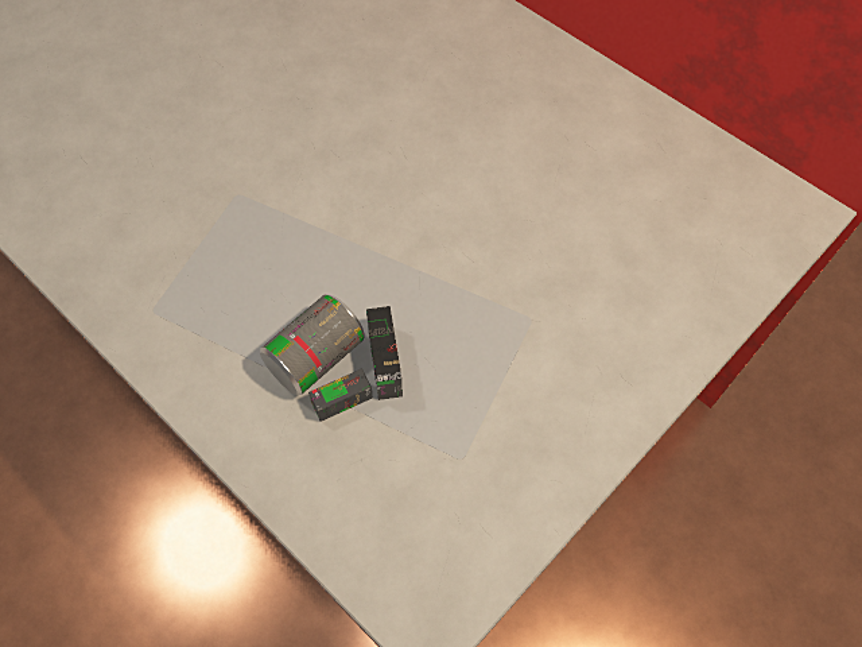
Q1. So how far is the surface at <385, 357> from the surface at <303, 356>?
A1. 10 cm

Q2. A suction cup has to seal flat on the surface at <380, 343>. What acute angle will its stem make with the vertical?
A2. 0°

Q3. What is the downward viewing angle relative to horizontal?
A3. 62°

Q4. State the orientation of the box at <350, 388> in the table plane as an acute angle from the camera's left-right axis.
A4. 27°

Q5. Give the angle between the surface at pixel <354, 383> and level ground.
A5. 0°

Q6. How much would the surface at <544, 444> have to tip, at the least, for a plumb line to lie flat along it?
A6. 90°

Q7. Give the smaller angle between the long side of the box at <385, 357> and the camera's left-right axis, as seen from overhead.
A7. 81°

